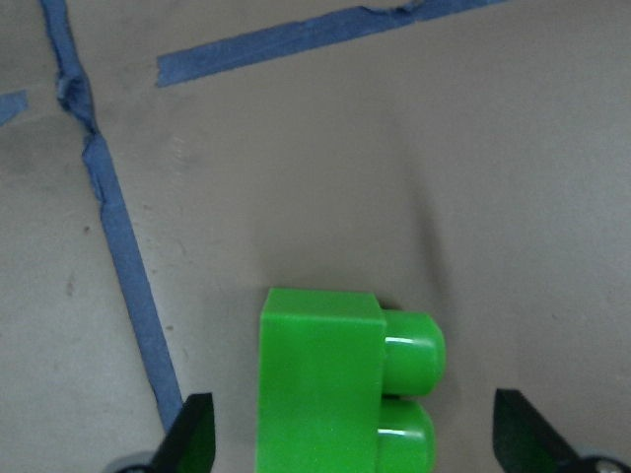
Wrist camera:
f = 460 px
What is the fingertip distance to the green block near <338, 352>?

3.4 cm

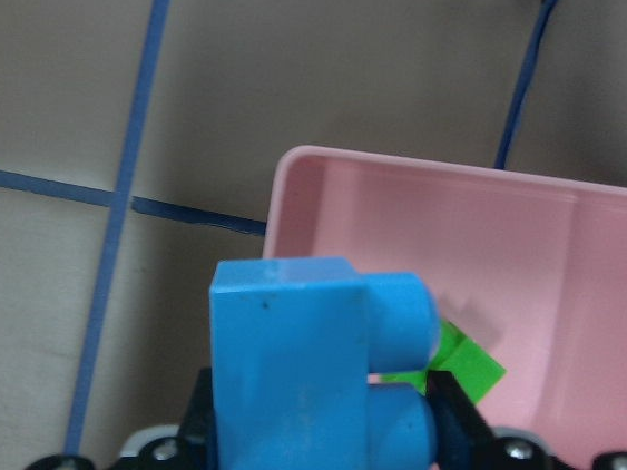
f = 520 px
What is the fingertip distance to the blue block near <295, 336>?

4.8 cm

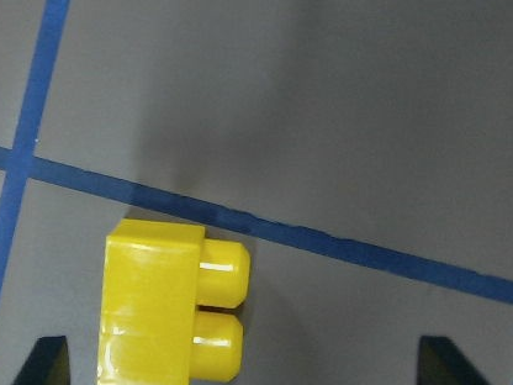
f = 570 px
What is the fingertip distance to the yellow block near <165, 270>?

6.9 cm

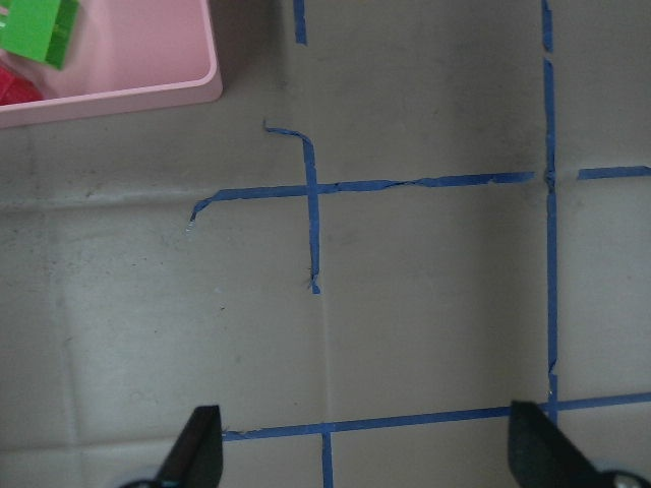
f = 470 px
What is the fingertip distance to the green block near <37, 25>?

41.2 cm

